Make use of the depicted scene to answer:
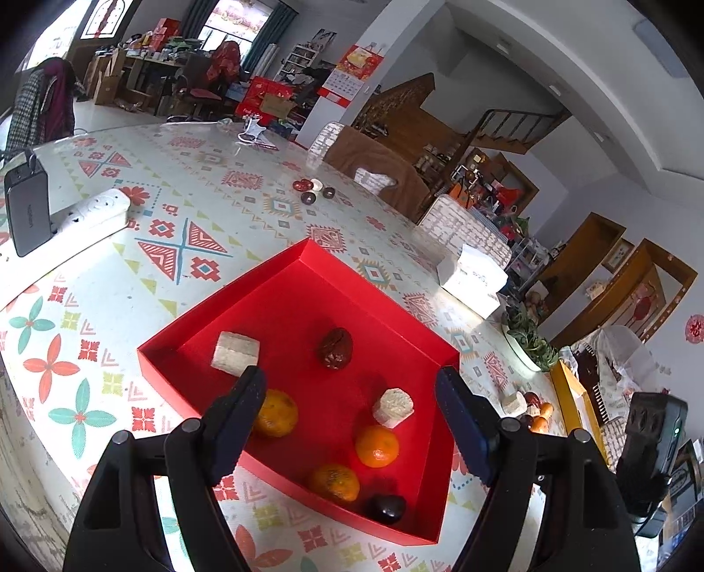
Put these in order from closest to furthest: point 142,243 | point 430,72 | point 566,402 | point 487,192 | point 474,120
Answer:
point 142,243 → point 566,402 → point 487,192 → point 430,72 → point 474,120

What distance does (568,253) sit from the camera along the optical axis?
298.1 centimetres

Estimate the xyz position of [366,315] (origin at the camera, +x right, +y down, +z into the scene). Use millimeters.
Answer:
(18, 23, 321)

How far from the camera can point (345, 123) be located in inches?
92.52

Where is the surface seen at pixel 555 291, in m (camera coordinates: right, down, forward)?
(2.834, -0.065, 2.988)

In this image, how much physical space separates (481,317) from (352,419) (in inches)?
17.64

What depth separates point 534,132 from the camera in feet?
10.721

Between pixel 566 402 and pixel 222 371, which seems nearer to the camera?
pixel 222 371

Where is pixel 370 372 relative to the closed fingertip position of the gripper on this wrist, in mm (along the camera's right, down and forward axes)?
(19, 40, 129)

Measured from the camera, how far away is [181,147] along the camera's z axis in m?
0.382

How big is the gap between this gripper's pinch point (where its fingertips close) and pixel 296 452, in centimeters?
9.0

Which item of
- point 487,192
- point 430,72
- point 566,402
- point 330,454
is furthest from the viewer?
point 430,72

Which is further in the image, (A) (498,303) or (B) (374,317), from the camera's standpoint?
(A) (498,303)

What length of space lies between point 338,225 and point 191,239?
0.892 ft

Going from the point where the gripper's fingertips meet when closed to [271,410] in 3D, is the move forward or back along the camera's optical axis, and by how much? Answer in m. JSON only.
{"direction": "forward", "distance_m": 0.021}

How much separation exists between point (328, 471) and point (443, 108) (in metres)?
5.324

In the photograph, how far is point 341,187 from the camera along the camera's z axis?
649 millimetres

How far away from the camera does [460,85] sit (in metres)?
3.464

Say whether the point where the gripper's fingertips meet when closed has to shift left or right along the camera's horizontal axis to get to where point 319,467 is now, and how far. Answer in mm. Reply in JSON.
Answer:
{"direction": "left", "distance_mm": 20}

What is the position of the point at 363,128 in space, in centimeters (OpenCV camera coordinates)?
(16.9, -229.5, 319.1)

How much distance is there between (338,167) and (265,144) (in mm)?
359

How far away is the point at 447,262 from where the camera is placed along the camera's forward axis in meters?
0.552

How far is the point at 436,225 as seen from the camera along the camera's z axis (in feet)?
3.170

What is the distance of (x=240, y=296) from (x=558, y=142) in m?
5.133

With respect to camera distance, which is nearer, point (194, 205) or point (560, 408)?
point (194, 205)

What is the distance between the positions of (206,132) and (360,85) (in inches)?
86.19

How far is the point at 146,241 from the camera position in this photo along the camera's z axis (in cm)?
21.3
